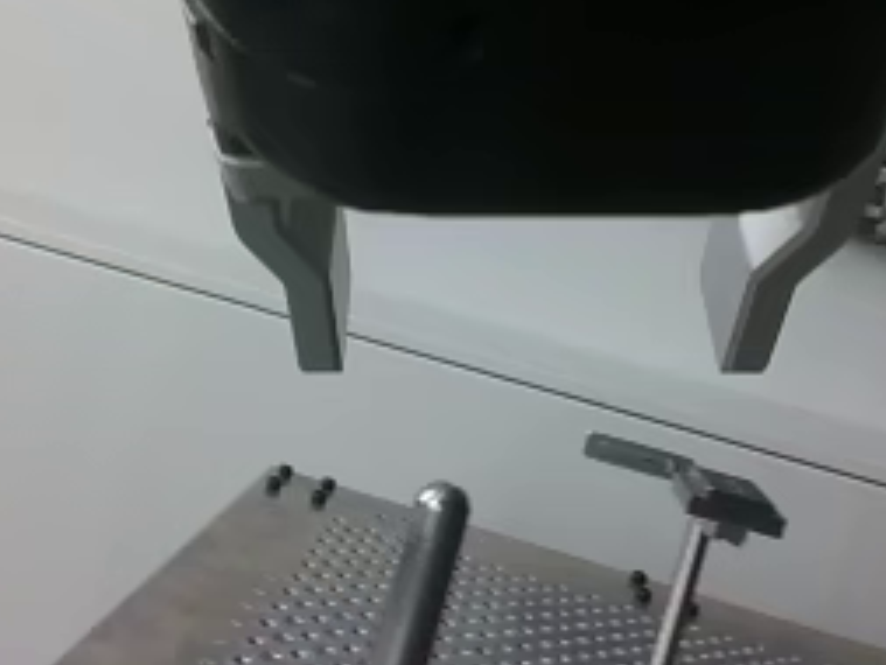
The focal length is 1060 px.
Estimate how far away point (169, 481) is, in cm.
121.3
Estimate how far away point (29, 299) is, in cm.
120.3
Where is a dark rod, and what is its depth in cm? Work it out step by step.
Position in the image: (432, 540)
Opposite edges: (393, 577), (447, 592)
Size in pixels = √((447 - 393)² + (592 - 577)²) = 56 px
Real size ≈ 1.2 cm
Depth = focal length × real size / size in pixels = 1060 × 1.2 / 56 = 22.7 cm
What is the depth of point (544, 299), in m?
1.373
